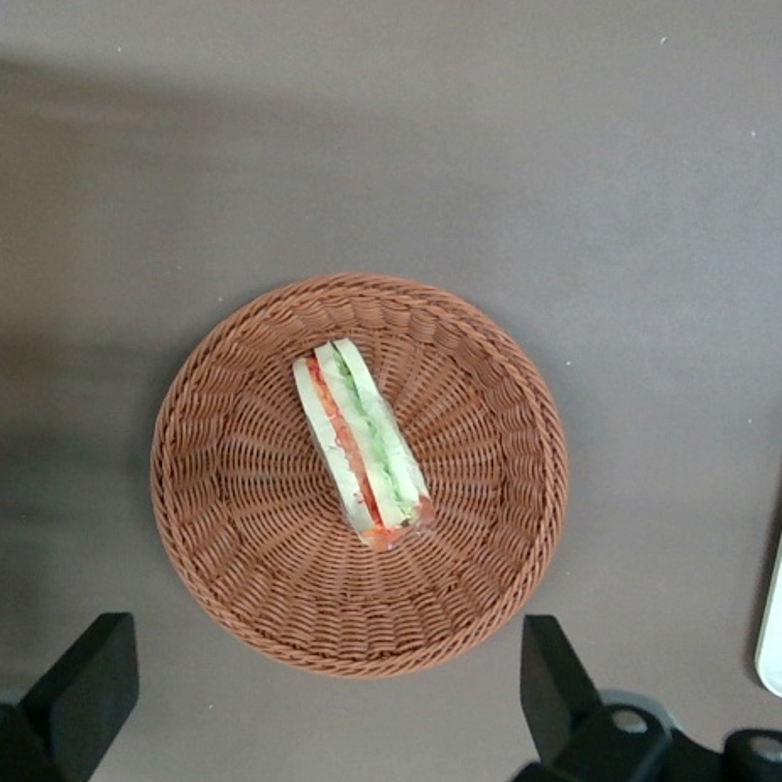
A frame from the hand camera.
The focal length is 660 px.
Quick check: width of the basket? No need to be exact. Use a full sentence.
The span of the basket from edge to edge is 29 cm.
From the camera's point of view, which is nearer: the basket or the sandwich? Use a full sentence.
Comparing how far the basket and the sandwich are from the camera, the nearer is the sandwich.
